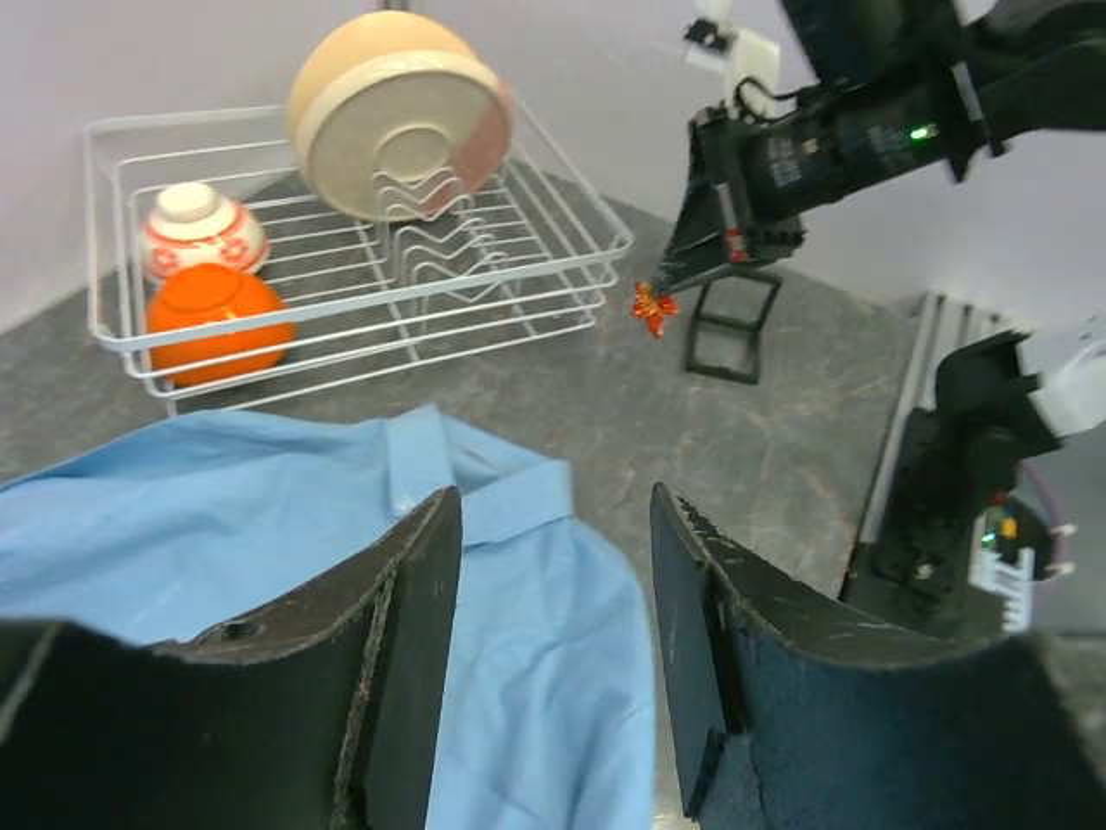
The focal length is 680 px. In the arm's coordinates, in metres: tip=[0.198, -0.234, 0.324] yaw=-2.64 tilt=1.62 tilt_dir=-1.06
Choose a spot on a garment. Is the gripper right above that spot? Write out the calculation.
Garment: pixel (175, 528)
Going straight down, the gripper lands at: (515, 819)
Offset right in the image: about -0.236 m
Offset up in the image: about 0.160 m
Image right, in the arm's axes = (cos(yaw), sin(yaw)) = (cos(-2.64), sin(-2.64)) = (-0.877, -0.481)
Image up, in the arm's axes = (-sin(yaw), cos(yaw)) = (0.481, -0.877)
Move = offset right * image right + offset up * image up = -0.236 * (-0.877, -0.481) + 0.160 * (0.481, -0.877) = (0.284, -0.027) m
Target = tip + move = (0.198, -0.234) + (0.284, -0.027) = (0.482, -0.261) m
Length of the move = sqrt(0.284^2 + (-0.027)^2) = 0.285 m
Lined up (within 0.02 m)? 0.285 >= 0.02, so no
